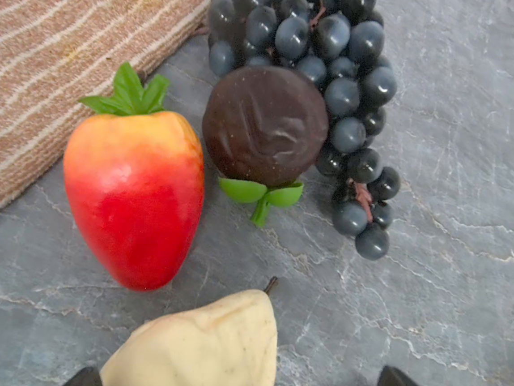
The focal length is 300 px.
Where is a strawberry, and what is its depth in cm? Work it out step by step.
Pixel: (135, 195)
Opposite edges: (72, 211), (200, 145)
Size in pixels = √((200 - 72)² + (211 - 145)²) = 144 px
Real size ≈ 5.6 cm
Depth = focal length · real size / size in pixels = 300 · 5.6 / 144 = 11.7 cm
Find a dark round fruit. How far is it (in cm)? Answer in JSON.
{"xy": [265, 126], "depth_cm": 12.8}
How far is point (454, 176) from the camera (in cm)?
22.7
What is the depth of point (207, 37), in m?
0.192
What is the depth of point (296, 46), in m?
0.150
